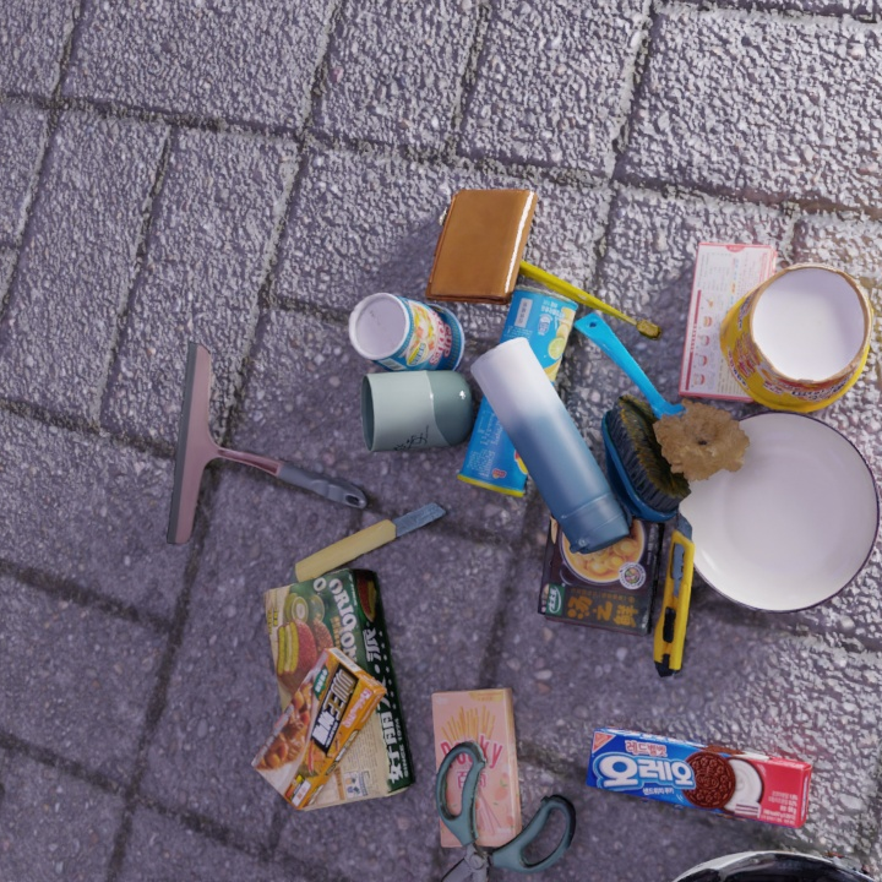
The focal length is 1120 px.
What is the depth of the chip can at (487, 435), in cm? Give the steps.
Opposite edges: (548, 291), (490, 490)
Actual size parallel to the image plane ≈ 21.5 cm
Size in pixels = √((548 - 490)² + (490 - 291)²) = 207 px
Depth = focal length · actual size / size in pixels = 1120 · 21.5 / 207 = 116.3 cm
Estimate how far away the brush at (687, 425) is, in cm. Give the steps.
Opposite edges: (594, 312), (707, 479)
Actual size parallel to the image plane ≈ 19.9 cm
Size in pixels = √((707 - 594)² + (479 - 312)²) = 202 px
Depth = focal length · actual size / size in pixels = 1120 · 19.9 / 202 = 110.3 cm
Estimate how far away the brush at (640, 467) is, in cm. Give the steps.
Opposite edges: (616, 402), (672, 518)
Actual size parallel to the image plane ≈ 12.7 cm
Size in pixels = √((672 - 616)² + (518 - 402)²) = 129 px
Depth = focal length · actual size / size in pixels = 1120 · 12.7 / 129 = 110.3 cm
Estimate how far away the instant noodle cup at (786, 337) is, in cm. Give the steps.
Opposite edges: (719, 337), (871, 337)
Actual size parallel to the image plane ≈ 14.0 cm
Size in pixels = 871 - 719 = 152 px
Depth = focal length · actual size / size in pixels = 1120 · 14.0 / 152 = 103.2 cm
